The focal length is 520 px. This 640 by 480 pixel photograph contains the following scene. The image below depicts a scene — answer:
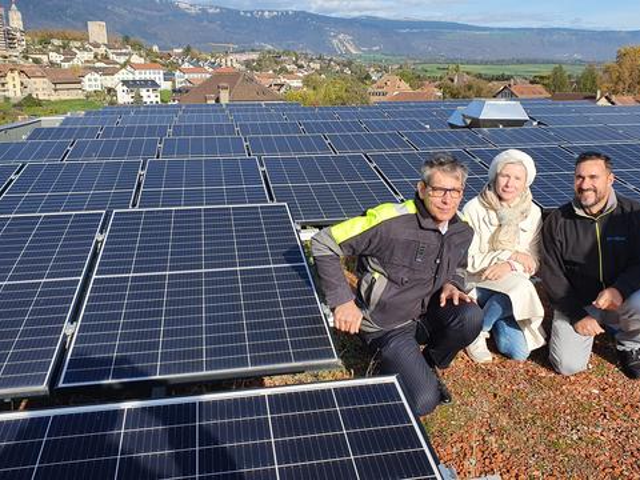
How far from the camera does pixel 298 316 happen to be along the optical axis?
5.01 meters

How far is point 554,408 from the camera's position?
5339 mm

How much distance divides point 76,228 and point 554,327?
612 centimetres

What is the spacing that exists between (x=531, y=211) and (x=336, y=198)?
4638mm

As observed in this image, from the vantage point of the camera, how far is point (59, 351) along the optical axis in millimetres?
4551

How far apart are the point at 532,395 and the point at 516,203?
212 centimetres

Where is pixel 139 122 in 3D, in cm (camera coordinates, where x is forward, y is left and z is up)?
(2461, 842, 551)

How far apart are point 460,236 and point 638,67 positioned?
81287 mm

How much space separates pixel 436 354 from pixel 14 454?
3.91 meters

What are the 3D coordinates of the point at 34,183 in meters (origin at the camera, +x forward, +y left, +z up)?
(11.00, 5.91, 1.17)

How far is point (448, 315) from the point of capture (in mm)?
5312

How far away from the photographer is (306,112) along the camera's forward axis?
28973 mm

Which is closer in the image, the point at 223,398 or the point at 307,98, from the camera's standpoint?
the point at 223,398

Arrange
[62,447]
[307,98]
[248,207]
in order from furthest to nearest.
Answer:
[307,98] > [248,207] > [62,447]

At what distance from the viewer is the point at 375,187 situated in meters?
10.6

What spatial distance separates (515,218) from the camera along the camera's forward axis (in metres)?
5.86

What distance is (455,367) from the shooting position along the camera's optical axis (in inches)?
236

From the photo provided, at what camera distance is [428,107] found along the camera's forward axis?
29623mm

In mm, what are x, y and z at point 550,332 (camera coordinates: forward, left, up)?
(6604, -2971, -1197)

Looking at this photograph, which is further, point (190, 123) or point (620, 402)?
point (190, 123)

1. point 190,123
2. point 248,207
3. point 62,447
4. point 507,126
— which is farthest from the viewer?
point 190,123

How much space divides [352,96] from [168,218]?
245ft

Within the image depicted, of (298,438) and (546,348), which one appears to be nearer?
(298,438)
